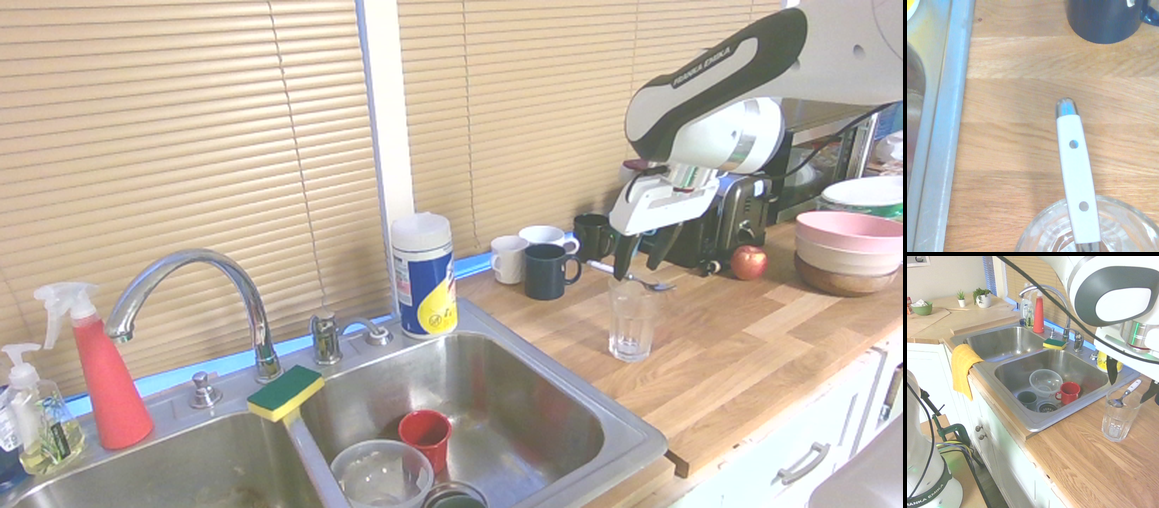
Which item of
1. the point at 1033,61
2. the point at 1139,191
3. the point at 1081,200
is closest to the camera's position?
the point at 1081,200

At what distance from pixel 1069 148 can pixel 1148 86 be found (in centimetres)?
19.5

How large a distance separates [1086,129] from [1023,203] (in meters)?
0.093

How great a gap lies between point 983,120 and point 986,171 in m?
0.052

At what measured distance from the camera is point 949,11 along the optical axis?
360mm

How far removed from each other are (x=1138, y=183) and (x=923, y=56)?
0.256m

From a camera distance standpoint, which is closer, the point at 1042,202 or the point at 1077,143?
the point at 1077,143

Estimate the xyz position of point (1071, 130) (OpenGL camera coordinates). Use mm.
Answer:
(20, -2, -162)

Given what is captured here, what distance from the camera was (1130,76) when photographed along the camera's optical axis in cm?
32.6

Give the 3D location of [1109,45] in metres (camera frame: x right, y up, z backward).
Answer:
(0.080, 0.085, -0.337)

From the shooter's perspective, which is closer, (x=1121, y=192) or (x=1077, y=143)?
(x=1077, y=143)

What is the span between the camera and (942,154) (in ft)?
1.017

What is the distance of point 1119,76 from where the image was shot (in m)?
0.327

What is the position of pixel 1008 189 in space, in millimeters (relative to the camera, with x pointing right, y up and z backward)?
(-23, -60, -302)

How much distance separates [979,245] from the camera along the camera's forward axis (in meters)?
0.290

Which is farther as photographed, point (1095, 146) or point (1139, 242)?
point (1095, 146)

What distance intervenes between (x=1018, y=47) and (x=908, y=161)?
292 millimetres

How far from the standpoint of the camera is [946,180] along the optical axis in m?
0.302

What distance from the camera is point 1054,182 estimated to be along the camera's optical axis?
30.1 cm

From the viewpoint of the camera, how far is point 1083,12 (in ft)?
1.011

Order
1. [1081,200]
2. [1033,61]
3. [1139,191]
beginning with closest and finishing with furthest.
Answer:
[1081,200] → [1139,191] → [1033,61]

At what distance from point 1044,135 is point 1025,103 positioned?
3.9cm

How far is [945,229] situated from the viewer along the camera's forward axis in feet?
0.953
